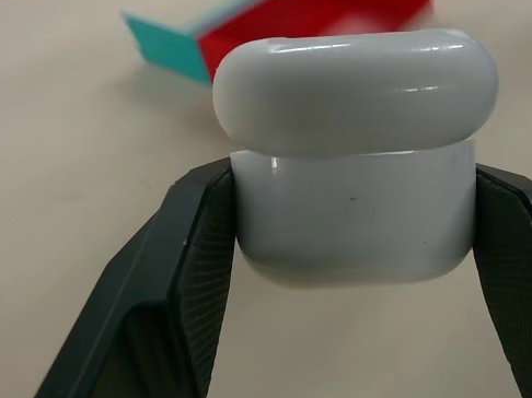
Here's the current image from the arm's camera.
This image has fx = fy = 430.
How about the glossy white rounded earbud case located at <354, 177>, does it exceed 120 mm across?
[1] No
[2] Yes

1

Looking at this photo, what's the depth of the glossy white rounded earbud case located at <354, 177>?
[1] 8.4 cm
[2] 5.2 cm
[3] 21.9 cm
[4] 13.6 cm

1

